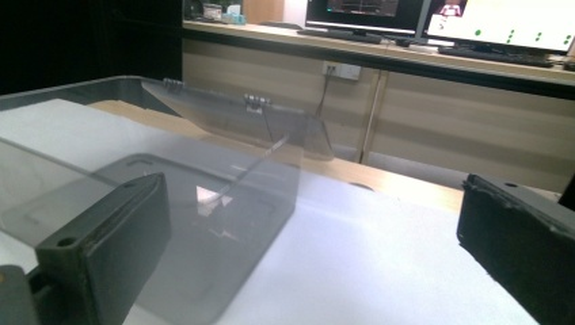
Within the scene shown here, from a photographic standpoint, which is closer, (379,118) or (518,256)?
(518,256)

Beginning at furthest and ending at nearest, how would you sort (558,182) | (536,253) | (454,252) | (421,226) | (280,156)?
1. (558,182)
2. (421,226)
3. (454,252)
4. (280,156)
5. (536,253)

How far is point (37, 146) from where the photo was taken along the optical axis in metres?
0.270

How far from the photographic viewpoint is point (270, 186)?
0.696 ft

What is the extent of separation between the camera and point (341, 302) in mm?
209

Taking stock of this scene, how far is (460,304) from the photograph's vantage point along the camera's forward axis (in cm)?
21.6

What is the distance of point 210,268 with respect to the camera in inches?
6.59

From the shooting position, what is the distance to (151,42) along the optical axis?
1270mm

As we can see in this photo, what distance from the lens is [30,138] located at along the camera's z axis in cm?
26.3

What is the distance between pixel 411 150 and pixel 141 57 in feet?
4.379

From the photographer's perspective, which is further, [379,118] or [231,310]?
[379,118]

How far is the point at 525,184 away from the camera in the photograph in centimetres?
129.9

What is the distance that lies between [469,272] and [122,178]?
0.353 m

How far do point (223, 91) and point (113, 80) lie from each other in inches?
54.16

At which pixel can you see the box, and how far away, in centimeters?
(238,215), 17.4 centimeters

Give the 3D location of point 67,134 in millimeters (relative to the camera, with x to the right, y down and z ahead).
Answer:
(-220, -27, 293)

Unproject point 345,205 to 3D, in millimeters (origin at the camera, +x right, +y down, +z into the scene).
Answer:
(62, 46, 314)

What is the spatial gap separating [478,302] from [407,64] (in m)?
0.864
